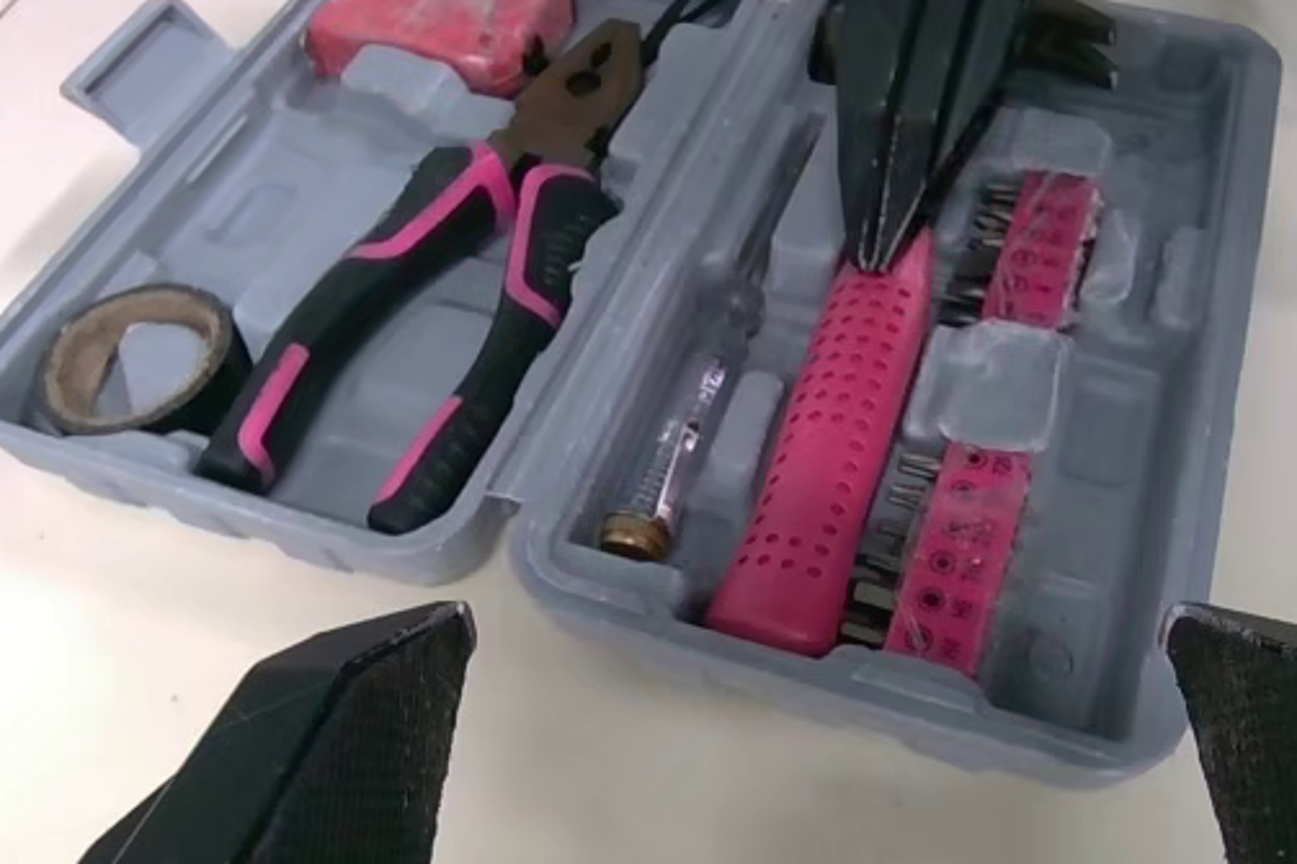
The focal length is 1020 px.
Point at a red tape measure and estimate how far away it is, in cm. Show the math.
Location: (444, 1)
Edge pixels: (310, 19), (571, 19)
Size in pixels = 571 - 310 = 261 px
Physical size ≈ 6.7 cm
Depth = focal length · physical size / size in pixels = 1020 · 6.7 / 261 = 26.2 cm
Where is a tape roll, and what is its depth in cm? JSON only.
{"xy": [137, 357], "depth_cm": 22.2}
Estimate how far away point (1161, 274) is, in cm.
21.5
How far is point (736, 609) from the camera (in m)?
0.18
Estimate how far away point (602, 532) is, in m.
0.20
